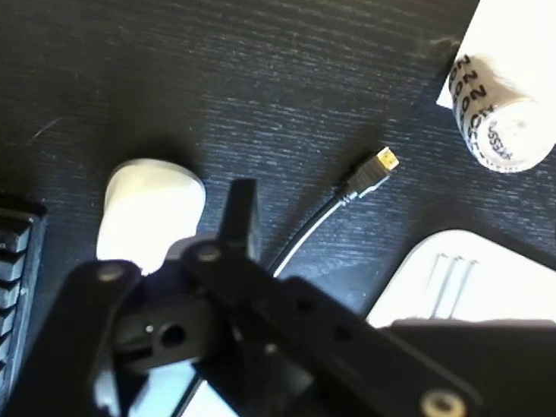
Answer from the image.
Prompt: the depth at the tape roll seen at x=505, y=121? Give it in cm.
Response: About 31.4 cm

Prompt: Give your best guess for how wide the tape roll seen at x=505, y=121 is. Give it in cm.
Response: About 4.4 cm

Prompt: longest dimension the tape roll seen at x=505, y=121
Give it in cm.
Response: About 7.3 cm

